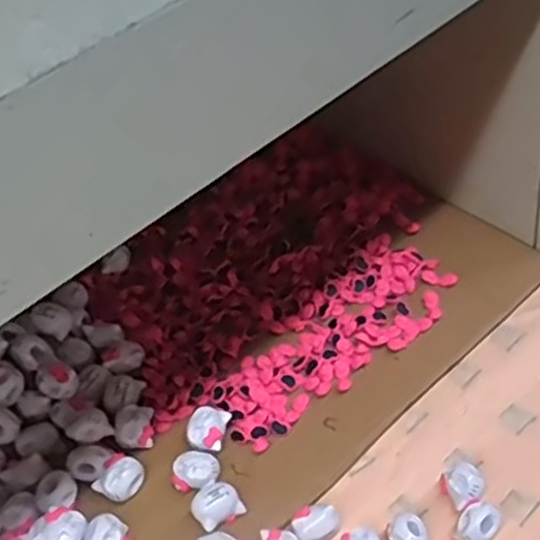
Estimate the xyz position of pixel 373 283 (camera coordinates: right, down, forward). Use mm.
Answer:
(70, 11, 499)

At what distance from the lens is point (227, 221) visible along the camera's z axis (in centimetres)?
56.3

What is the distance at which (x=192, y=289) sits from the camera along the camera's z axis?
0.524 metres

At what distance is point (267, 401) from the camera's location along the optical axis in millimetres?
448

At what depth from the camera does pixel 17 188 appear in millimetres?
231

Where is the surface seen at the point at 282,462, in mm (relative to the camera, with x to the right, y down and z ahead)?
(7, 111, 419)

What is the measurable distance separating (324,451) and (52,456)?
167 mm

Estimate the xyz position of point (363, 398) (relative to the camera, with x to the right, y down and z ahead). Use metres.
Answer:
(0.057, 0.078, 0.441)

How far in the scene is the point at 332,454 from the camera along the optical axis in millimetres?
420

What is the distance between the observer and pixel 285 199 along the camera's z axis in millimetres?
577

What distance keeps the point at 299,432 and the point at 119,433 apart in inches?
4.17

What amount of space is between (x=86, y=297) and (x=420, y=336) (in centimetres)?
22.6

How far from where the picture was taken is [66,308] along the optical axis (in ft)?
1.669

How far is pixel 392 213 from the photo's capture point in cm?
54.2

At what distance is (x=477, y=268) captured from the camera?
492 mm
